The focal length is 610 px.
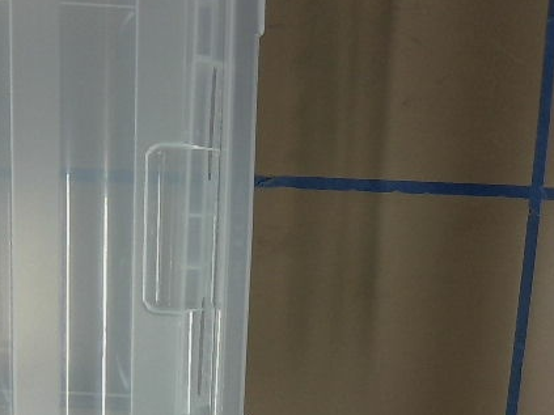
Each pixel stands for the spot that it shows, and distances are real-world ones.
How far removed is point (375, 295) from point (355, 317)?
2.4 centimetres

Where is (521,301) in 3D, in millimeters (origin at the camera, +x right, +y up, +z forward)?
(203, -79, 513)

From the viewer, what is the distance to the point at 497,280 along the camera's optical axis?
1.672 ft

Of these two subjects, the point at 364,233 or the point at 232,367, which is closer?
the point at 232,367

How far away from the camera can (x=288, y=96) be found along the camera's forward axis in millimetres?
483

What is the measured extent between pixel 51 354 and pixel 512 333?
1.227 feet

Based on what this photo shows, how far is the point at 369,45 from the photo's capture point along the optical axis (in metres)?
0.485

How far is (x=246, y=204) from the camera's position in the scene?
1.023 feet

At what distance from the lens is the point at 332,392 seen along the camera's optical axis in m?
0.505

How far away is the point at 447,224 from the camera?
50.2cm

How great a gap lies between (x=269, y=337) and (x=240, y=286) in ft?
0.644

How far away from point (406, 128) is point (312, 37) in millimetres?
103

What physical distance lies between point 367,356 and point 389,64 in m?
0.236

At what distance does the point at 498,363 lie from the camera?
516mm

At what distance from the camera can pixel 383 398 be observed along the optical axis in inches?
20.07

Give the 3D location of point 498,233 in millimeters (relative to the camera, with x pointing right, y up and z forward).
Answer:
(180, -22, 507)

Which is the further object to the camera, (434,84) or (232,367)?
(434,84)

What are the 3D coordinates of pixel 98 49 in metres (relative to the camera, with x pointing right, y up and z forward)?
(-0.129, 0.115, 0.444)

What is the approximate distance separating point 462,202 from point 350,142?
10.5 centimetres

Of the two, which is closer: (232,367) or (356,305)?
(232,367)

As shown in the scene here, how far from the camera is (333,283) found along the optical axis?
498mm
